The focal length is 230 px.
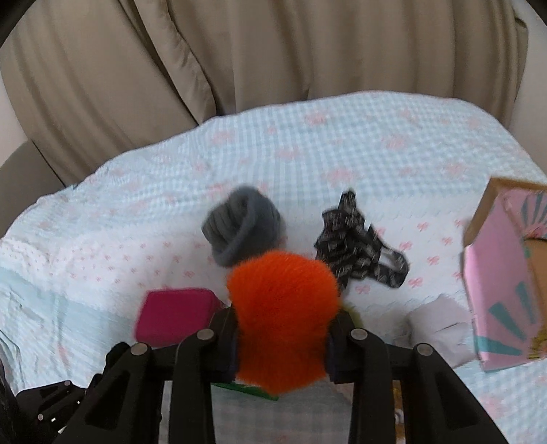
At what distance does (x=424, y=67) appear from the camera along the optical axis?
0.428 metres

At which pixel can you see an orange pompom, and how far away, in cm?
(283, 314), 8.2 cm

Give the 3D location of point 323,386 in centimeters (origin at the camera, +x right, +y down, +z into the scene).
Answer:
(4.2, 14.1, 15.0)

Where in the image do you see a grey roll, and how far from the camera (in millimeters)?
(243, 230), 219 millimeters

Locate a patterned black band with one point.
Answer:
(356, 252)

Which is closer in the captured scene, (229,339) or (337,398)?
(229,339)

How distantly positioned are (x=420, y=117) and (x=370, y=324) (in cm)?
42.5

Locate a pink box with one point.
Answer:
[513, 284]

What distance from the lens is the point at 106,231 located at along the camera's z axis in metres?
0.369

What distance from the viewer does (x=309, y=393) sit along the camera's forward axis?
5.85 inches

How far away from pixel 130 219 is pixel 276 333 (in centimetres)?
40.4

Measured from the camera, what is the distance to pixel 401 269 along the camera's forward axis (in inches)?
7.67

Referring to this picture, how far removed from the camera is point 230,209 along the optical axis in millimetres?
233

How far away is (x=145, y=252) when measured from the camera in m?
0.303

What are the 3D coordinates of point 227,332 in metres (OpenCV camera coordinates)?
(-0.018, 0.042, 0.077)

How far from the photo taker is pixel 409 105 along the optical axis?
37.1 centimetres

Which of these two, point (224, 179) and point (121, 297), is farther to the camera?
point (224, 179)

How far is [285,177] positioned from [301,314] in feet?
0.897

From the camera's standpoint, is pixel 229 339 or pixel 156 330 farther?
pixel 156 330

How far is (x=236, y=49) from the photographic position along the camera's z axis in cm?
45.8

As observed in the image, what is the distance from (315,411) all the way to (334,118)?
458mm
